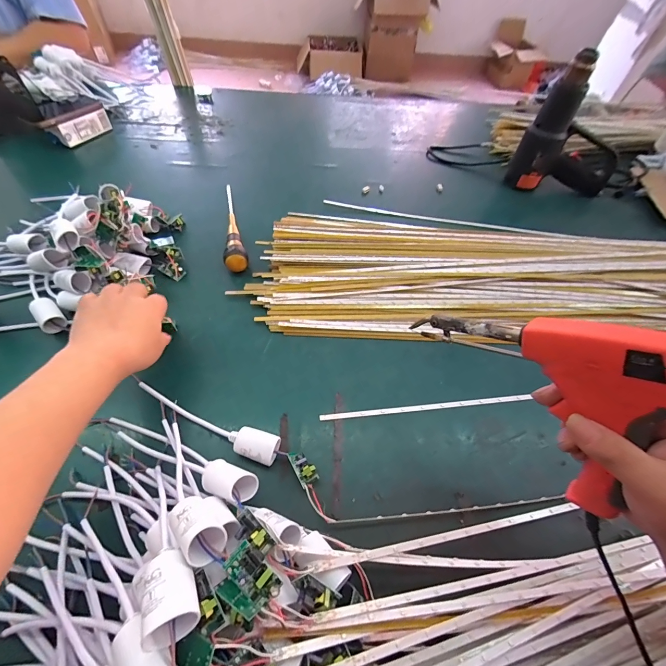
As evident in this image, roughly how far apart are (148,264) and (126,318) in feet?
0.68

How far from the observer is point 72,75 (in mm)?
818

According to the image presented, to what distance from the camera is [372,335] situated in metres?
0.46

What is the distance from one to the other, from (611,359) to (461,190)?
0.58 m

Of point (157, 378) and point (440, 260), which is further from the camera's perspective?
point (440, 260)

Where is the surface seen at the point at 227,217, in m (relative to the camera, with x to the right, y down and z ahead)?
(-0.188, -0.208, 0.592)

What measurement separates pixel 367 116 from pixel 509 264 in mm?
631

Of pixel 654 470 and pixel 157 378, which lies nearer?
pixel 654 470

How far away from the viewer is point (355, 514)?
335 millimetres

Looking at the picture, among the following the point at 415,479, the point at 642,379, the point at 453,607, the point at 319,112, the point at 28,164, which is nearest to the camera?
the point at 642,379

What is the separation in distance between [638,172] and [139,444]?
1086 millimetres

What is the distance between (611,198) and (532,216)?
0.14 meters

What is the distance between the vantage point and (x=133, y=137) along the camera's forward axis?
0.77 metres

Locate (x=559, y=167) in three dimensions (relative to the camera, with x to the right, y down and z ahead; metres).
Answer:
(0.450, -0.329, 0.657)

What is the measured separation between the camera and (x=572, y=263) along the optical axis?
1.638 ft

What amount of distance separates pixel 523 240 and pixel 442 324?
1.121 feet

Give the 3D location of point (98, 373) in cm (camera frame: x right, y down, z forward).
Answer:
(-19.6, 3.4, 27.6)

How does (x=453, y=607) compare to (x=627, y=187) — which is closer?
(x=453, y=607)

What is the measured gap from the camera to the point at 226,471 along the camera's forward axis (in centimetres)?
29.8

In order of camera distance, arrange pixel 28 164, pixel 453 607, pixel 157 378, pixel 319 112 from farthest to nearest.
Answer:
pixel 319 112
pixel 28 164
pixel 157 378
pixel 453 607

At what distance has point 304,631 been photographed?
22.4cm

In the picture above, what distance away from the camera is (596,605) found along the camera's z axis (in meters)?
0.27

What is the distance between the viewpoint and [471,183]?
0.71 meters
